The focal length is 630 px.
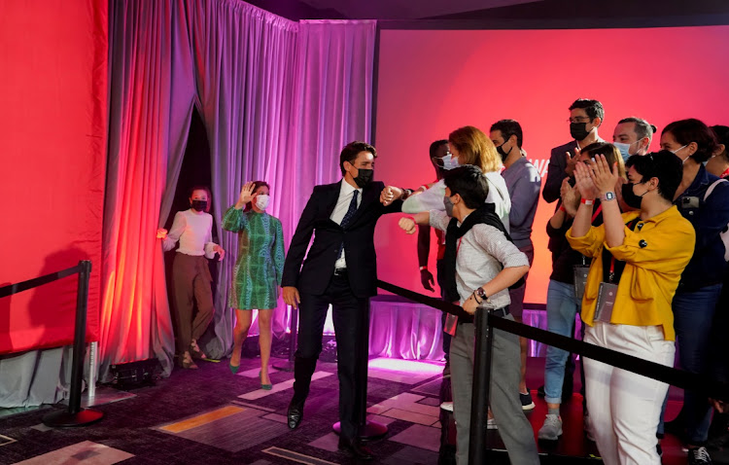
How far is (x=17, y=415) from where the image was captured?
400 centimetres

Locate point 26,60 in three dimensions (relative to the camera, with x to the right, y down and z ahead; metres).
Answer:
(-2.21, -1.12, 4.11)

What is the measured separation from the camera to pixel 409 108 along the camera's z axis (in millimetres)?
6312

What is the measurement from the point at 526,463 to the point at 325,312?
1584mm

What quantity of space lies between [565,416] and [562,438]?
421 mm

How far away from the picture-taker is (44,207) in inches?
168

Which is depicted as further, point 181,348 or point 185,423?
point 181,348

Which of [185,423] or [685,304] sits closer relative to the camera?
[685,304]

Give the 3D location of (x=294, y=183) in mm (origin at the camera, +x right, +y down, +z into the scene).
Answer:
(-752, -524, 6691)

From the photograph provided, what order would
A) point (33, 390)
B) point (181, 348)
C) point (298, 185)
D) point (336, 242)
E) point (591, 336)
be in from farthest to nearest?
1. point (298, 185)
2. point (181, 348)
3. point (33, 390)
4. point (336, 242)
5. point (591, 336)

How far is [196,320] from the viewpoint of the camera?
582cm

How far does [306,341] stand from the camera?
3.70 m

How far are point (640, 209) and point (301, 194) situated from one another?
4.38 m

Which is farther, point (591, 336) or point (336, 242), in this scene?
point (336, 242)

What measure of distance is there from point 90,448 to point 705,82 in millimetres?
5668

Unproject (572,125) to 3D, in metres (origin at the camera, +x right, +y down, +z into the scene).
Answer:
(1.19, -0.61, 3.59)

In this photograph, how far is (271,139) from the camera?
22.0ft

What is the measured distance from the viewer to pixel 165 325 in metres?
5.39

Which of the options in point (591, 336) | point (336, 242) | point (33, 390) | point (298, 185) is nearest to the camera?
point (591, 336)

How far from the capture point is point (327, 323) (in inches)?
260

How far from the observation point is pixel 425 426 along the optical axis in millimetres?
4090

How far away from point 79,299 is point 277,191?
3.13m

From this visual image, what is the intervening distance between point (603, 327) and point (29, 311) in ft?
11.9
